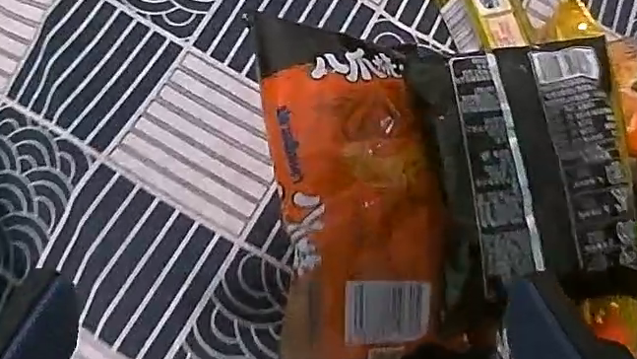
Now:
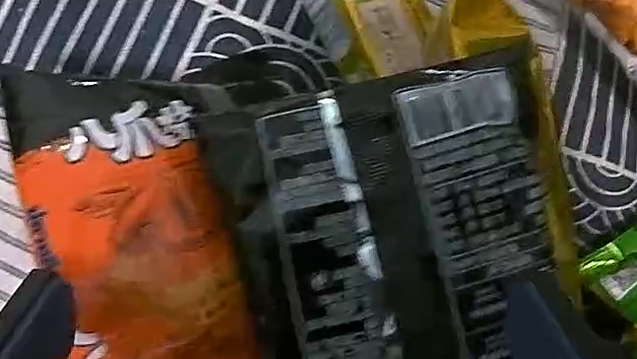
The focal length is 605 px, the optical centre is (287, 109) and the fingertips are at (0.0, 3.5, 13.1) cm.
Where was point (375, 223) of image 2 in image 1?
[516, 125]
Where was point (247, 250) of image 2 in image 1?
[437, 137]
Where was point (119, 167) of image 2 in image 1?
[349, 85]
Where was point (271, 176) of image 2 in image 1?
[456, 92]
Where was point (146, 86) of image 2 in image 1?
[358, 43]
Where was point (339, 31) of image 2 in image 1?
[471, 36]
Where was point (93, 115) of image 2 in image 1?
[330, 52]
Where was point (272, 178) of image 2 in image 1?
[456, 93]
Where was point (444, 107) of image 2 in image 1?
[558, 63]
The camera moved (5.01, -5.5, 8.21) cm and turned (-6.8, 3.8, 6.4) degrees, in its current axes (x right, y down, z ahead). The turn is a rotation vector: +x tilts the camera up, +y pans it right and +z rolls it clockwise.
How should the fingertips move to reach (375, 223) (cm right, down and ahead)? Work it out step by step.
In image 1: (516, 125)
Lens distortion: small
Without the rotation = (516, 125) rotated by (6.8, -3.8, -6.4) degrees = (469, 31)
Shift in y = 31 - 223 = -192 px
Pixels from centre = 31 - 109 = -78 px
Depth = (focal length * move down - pixels from centre * move ahead) / shift = (605 * (-5.5) - (-78) * 8.21) / (-192) = (-3327.5 - (-640.38)) / (-192) = -2687.12 / (-192) = 14.0 cm
Right of the camera = (x - centre x) * depth / focal length = (375 - 287) * 14.0 / 605 = 2.0 cm
Down from the camera = (y - centre y) * depth / focal length = (223 - 109) * 14.0 / 605 = 2.6 cm
Offset = (right, down, depth) - fingertips = (2.0, 2.6, 14.0) - (0.0, 3.5, 13.1) = (2.0, -0.9, 0.9) cm
Is that point where the fingertips would close? maybe
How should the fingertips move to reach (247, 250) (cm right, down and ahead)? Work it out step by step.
In image 1: (437, 137)
Lens distortion: small
Without the rotation = (437, 137) rotated by (6.8, -3.8, -6.4) degrees = (394, 51)
Shift in y = 51 - 250 = -199 px
Pixels from centre = 51 - 109 = -58 px
Depth = (focal length * move down - pixels from centre * move ahead) / shift = (605 * (-5.5) - (-58) * 8.21) / (-199) = (-3327.5 - (-476.18)) / (-199) = -2851.32 / (-199) = 14.3 cm
Right of the camera = (x - centre x) * depth / focal length = (247 - 287) * 14.3 / 605 = -0.9 cm
Down from the camera = (y - centre y) * depth / focal length = (250 - 109) * 14.3 / 605 = 3.3 cm
Offset = (right, down, depth) - fingertips = (-0.9, 3.3, 14.3) - (0.0, 3.5, 13.1) = (-0.9, -0.2, 1.2) cm
Is that point where the fingertips would close? maybe
